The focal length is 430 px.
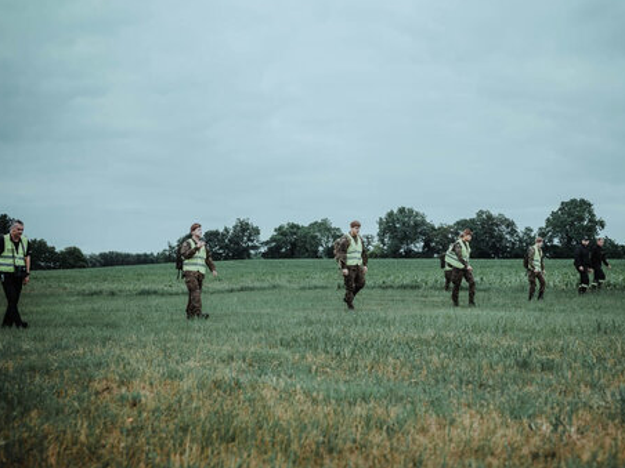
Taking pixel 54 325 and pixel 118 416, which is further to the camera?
pixel 54 325

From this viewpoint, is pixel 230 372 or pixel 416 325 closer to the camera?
pixel 230 372

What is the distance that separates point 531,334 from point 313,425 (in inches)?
228

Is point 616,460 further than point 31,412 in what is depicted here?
No

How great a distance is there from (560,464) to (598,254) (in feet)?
67.0

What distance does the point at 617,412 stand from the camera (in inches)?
151

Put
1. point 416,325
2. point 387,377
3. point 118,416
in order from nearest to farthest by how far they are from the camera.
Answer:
point 118,416 < point 387,377 < point 416,325

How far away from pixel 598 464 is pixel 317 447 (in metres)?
2.10

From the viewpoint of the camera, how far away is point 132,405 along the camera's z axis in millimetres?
4570

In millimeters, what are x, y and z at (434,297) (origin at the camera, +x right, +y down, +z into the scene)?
(5731, 2999, 19393)

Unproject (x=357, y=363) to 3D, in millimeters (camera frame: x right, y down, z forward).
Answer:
(667, 1893, 6120)

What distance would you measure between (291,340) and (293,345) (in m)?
0.41

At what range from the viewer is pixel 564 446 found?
3229mm

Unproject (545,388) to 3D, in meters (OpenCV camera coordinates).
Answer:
(2.73, 1.82, 4.72)

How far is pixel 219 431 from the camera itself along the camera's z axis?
12.5 ft

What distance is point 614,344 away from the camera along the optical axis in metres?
6.70

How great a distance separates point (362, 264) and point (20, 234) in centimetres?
937

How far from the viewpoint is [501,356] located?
615 cm

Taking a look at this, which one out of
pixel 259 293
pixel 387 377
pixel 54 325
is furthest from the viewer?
pixel 259 293

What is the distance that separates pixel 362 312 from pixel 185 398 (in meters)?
8.40

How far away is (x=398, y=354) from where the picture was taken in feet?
21.5

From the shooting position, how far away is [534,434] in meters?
3.48

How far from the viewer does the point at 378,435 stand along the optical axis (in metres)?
3.52
